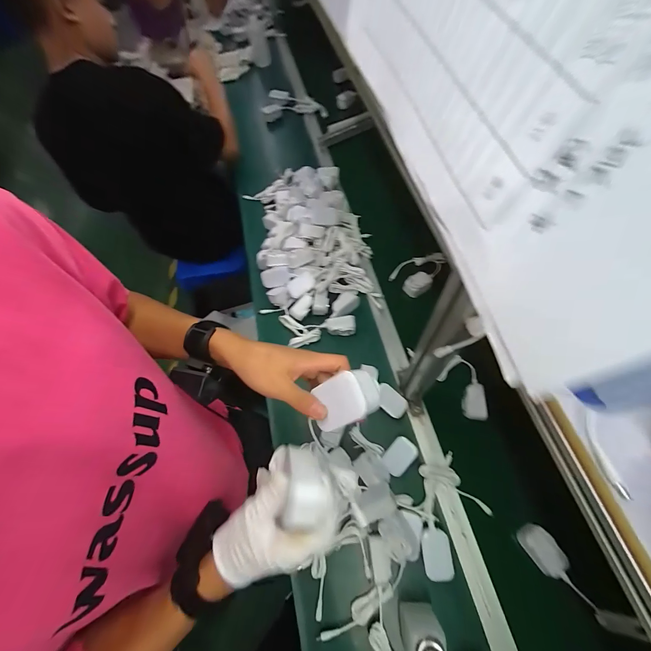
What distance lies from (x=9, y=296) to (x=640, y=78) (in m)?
0.297

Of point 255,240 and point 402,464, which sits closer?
point 402,464

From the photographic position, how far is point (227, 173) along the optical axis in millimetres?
1102

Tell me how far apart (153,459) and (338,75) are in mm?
1495

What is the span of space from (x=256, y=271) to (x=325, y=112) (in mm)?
731

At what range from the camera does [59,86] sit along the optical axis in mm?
896

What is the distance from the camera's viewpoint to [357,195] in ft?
3.688

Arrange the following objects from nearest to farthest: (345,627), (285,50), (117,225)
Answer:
(345,627) < (117,225) < (285,50)

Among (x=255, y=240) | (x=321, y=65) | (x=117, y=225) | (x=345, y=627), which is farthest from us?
(x=321, y=65)

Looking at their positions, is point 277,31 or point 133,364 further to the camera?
point 277,31

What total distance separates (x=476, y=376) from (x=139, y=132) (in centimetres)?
126.3

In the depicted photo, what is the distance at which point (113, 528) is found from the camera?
0.244 meters

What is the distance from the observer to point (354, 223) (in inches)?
34.99

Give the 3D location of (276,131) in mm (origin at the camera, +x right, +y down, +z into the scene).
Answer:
(-190, -754, 1182)

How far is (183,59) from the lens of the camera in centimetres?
126.9

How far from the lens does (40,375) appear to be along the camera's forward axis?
0.197 meters

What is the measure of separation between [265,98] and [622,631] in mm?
1674

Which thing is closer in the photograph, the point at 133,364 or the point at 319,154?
the point at 133,364

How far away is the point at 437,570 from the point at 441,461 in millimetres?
174

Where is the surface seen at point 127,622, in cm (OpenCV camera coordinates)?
(-19.4, 29.2, 29.8)

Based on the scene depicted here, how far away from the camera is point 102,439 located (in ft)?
0.727

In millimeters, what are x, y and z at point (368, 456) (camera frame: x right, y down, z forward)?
(81, 248, 574)

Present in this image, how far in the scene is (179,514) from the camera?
0.323 meters
